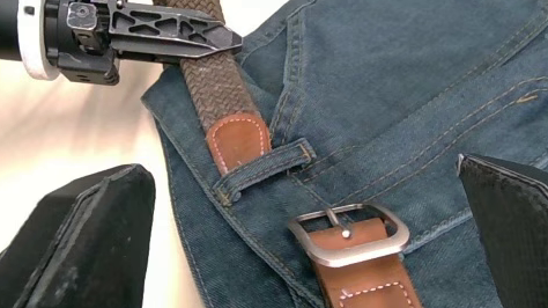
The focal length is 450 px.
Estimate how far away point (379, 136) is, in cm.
24.8
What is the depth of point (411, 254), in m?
0.194
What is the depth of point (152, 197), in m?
0.101
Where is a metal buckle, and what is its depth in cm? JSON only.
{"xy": [356, 254], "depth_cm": 17.2}
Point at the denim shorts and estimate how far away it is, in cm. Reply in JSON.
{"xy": [484, 30], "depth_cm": 28.9}
